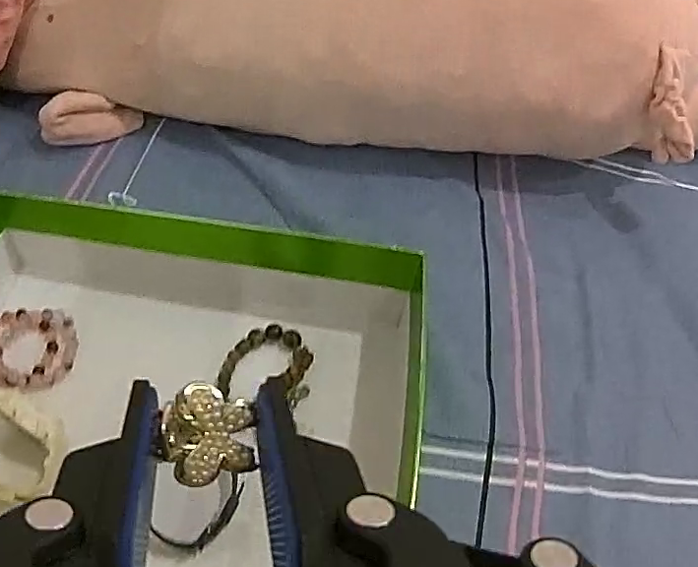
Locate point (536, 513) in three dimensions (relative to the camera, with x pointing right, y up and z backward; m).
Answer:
(0.116, -0.134, -0.331)

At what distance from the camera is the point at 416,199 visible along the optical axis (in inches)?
18.77

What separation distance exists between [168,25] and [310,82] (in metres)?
0.122

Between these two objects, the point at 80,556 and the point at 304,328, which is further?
the point at 304,328

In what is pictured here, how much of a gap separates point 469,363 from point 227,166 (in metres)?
0.243

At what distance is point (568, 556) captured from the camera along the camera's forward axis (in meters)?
0.072

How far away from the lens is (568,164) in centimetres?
53.3

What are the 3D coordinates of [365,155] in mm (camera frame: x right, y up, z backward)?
(16, 107, -502)

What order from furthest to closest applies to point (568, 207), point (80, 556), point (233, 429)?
point (568, 207) → point (233, 429) → point (80, 556)

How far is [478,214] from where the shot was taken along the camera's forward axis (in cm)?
47.7

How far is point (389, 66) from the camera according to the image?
1.390 feet

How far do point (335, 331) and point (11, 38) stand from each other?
1.193 ft

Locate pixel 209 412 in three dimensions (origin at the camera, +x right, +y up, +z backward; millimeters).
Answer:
(-28, -27, -120)

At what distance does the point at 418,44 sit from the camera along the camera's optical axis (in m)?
0.417

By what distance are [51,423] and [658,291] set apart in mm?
445

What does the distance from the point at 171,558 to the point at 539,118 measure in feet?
1.302

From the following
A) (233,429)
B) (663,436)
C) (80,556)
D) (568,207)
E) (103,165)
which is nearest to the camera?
(80,556)

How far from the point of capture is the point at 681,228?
0.500m

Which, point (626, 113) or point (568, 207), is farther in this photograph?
point (568, 207)

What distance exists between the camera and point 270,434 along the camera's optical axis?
0.344 feet

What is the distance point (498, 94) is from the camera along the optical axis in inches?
17.13

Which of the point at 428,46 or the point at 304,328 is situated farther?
the point at 428,46

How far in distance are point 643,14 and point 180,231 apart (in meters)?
0.392
